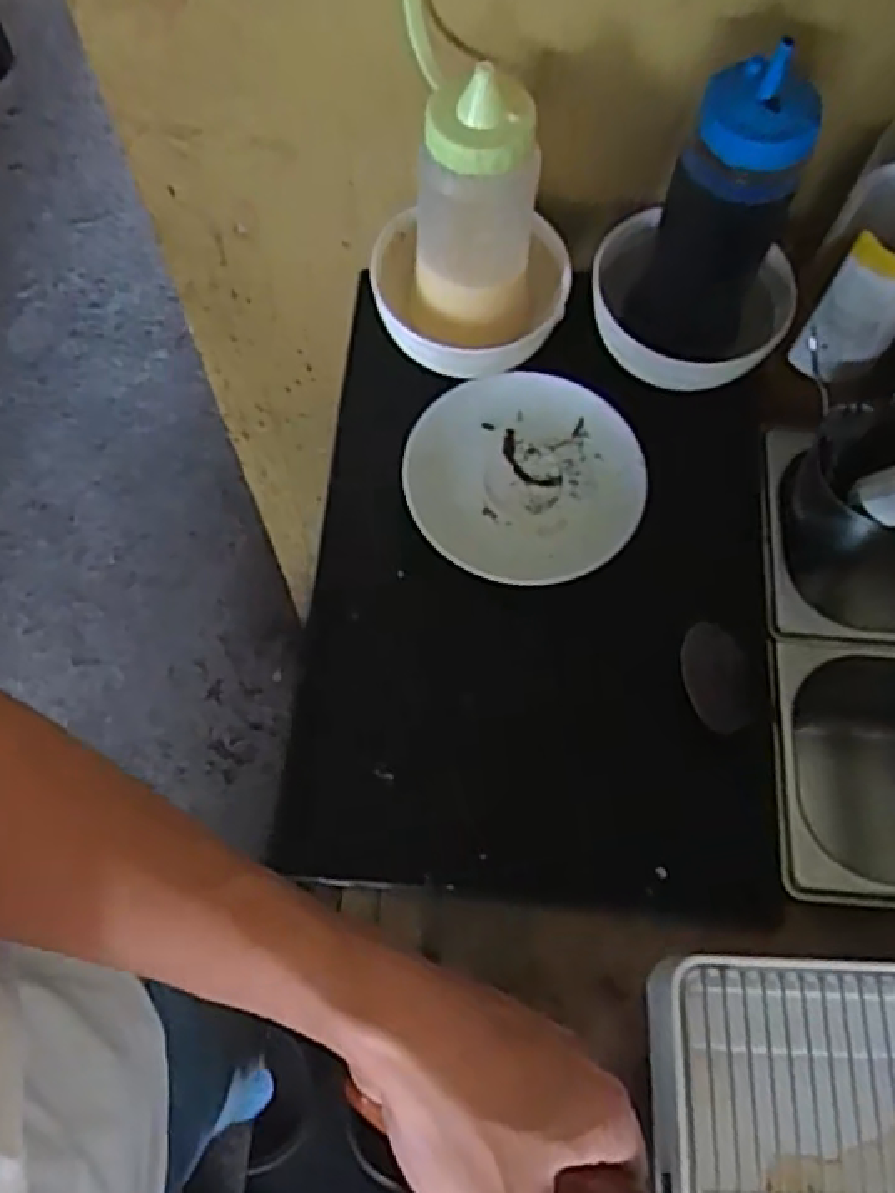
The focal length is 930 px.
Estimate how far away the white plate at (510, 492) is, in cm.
60.8
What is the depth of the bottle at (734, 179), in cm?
57.3
